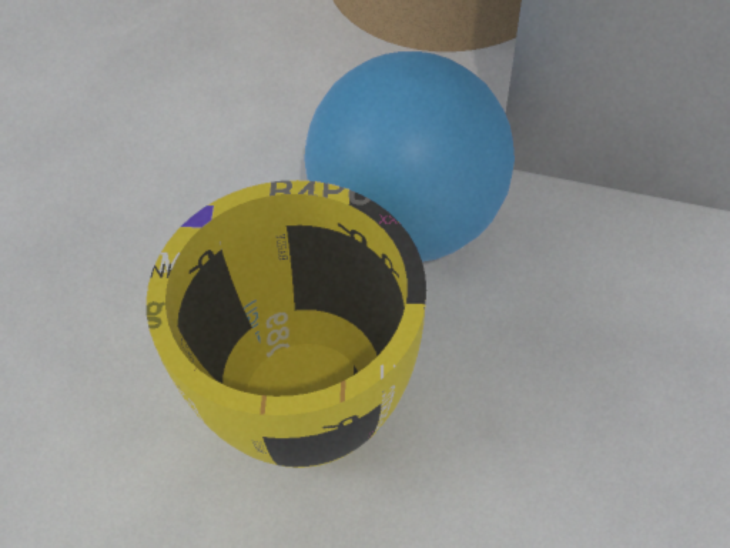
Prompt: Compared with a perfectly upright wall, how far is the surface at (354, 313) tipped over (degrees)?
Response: approximately 18 deg

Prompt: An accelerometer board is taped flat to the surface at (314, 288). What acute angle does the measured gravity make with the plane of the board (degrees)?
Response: approximately 15 deg

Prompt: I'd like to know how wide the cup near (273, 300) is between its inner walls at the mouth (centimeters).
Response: approximately 6.1 cm

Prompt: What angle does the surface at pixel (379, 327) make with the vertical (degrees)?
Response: approximately 15 deg

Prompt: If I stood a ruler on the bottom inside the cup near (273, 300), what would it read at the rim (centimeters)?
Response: approximately 6.0 cm

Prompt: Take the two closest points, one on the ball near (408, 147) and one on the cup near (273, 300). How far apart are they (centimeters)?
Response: approximately 0.9 cm

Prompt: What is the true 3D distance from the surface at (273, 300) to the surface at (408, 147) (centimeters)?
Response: approximately 6.3 cm

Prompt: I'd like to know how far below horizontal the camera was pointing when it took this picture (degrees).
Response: approximately 56 deg

